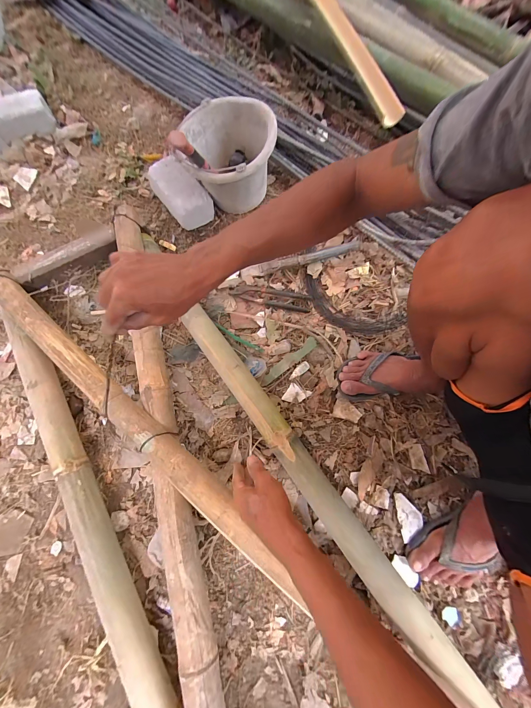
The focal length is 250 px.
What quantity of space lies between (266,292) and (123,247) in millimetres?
365

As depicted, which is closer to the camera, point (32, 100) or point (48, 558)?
point (48, 558)

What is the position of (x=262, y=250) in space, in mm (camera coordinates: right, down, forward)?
(-3, -134, 325)

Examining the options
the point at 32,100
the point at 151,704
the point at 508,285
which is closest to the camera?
the point at 508,285

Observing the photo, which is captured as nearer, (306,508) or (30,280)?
(306,508)

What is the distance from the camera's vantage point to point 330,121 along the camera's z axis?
84.7 cm

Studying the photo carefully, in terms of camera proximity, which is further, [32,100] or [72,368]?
[32,100]

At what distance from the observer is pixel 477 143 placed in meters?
0.21

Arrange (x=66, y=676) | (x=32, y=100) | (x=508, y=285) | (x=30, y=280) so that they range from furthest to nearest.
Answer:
(x=32, y=100)
(x=30, y=280)
(x=66, y=676)
(x=508, y=285)

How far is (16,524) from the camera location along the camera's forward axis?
55.0 cm

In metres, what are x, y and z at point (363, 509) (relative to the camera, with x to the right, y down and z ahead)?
(0.211, 0.336, 0.546)

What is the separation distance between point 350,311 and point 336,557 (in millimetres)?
558

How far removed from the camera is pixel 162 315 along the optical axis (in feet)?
1.03

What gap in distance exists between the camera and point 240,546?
42.5cm

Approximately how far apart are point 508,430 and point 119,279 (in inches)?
23.41

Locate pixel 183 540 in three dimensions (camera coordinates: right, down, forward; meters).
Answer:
(-0.146, 0.332, 0.449)

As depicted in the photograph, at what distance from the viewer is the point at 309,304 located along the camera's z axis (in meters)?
0.68

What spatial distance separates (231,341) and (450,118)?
52.1 centimetres

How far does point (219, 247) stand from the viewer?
308 mm

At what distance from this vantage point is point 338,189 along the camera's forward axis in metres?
0.31

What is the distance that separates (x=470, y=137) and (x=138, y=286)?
343 millimetres

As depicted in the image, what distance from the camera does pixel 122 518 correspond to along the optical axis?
0.54 metres

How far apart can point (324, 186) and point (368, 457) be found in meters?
0.53
